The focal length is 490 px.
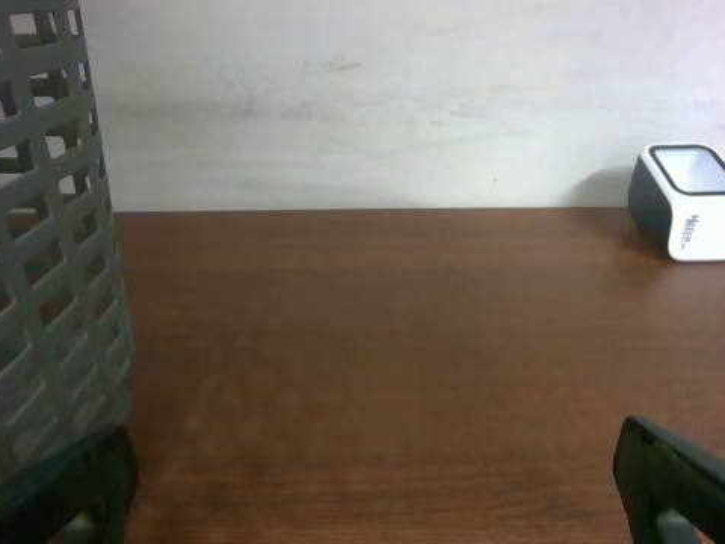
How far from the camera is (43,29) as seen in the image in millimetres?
226

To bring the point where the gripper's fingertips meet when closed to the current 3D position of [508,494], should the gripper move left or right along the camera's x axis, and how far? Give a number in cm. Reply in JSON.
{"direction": "right", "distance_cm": 8.0}

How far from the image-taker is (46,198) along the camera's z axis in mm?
229

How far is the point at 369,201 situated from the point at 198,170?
0.719ft

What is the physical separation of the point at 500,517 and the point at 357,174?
446 mm

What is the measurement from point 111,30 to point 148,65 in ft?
0.165

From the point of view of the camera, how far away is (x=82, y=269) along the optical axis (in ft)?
0.859

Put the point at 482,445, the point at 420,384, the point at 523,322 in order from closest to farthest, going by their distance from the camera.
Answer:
the point at 482,445
the point at 420,384
the point at 523,322

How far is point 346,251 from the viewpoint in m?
0.537

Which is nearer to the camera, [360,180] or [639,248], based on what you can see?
[639,248]

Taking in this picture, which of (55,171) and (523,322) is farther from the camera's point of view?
(523,322)

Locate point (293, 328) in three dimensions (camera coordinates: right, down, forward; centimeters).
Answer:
(-5.8, 4.8, 41.9)

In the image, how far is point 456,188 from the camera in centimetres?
62.0

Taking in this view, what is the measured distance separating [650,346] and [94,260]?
0.398 m

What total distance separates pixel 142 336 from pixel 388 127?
0.357 meters

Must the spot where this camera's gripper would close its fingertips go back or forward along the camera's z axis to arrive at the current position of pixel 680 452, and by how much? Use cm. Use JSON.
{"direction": "back", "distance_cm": 1.9}

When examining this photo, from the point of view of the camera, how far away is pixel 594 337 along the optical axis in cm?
39.3

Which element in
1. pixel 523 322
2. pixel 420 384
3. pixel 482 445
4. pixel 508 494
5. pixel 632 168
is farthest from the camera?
pixel 632 168

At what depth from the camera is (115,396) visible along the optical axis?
0.309 meters

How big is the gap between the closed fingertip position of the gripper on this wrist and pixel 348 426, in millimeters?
238

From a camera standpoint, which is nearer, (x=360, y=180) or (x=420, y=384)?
(x=420, y=384)

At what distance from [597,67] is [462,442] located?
1.505 feet

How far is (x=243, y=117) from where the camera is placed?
592 millimetres

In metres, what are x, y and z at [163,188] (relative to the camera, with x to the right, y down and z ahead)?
(-0.256, -0.108, 0.642)

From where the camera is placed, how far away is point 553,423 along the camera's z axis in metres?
0.317

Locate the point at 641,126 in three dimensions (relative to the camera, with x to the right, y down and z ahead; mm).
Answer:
(333, -174, 570)

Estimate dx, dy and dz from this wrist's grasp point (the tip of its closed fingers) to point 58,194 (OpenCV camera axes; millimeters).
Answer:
(-147, -71, 142)
